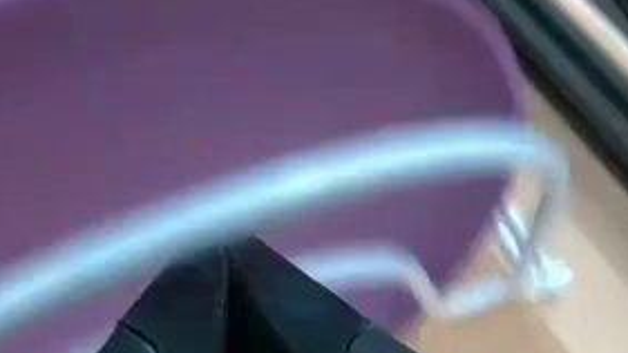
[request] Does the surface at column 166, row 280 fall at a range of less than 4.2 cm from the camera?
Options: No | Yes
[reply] No
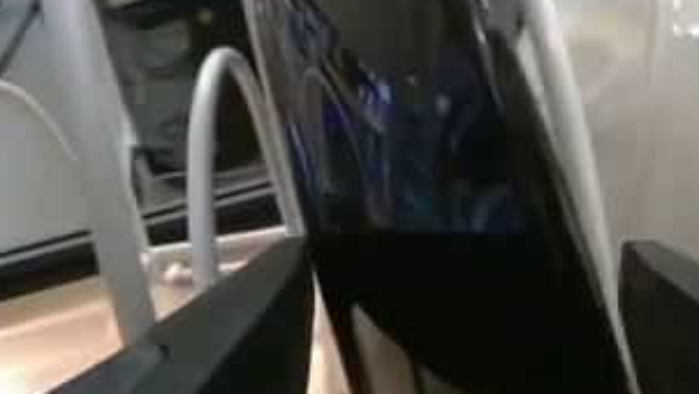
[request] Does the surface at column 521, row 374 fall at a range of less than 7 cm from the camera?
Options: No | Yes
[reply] No
